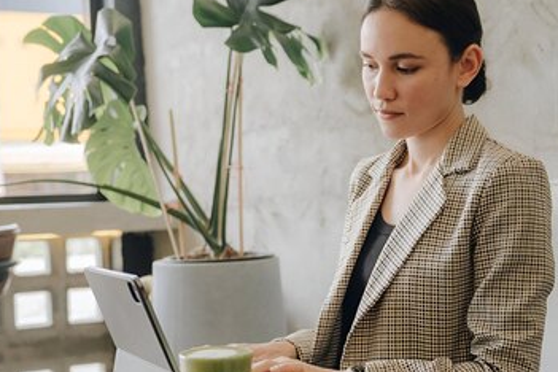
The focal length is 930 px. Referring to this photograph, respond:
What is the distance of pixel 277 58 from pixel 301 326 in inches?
34.4

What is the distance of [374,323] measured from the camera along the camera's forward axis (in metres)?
1.41

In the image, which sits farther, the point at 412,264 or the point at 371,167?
the point at 371,167

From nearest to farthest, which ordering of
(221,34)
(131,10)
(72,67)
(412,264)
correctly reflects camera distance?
1. (412,264)
2. (72,67)
3. (221,34)
4. (131,10)

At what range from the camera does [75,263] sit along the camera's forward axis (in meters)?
4.06

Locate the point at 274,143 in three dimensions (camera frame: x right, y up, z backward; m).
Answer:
(-0.01, 0.14, -3.05)

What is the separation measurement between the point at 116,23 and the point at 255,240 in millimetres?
912

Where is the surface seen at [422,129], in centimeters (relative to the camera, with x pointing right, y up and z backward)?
(23, 9, -151)

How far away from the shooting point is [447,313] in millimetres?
1350

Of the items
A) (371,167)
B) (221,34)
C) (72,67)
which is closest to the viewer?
(371,167)

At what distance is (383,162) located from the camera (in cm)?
166

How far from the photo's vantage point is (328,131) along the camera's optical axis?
2736 millimetres

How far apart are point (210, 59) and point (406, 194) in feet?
6.80

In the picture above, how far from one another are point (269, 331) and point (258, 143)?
0.72m

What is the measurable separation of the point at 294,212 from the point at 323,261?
23 cm

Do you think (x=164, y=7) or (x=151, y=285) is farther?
(x=164, y=7)

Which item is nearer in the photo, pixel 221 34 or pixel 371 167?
pixel 371 167

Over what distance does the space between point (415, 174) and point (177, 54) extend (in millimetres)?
2354

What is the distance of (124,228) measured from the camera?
4000mm

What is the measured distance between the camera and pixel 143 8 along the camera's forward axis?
160 inches

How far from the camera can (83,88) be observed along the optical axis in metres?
2.63

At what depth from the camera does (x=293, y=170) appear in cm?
293

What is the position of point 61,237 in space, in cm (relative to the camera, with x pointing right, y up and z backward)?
(-91, -22, -400)
